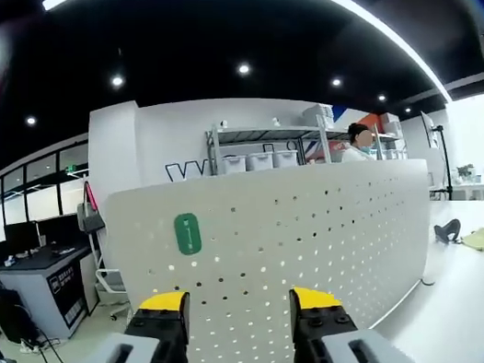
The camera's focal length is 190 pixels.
The direction the white pegboard at (339, 228) must move sideways to be horizontally centred in the image is left.
Horizontally in the image, the small green tag is, relative to the white pegboard at (339, 228), to the left.
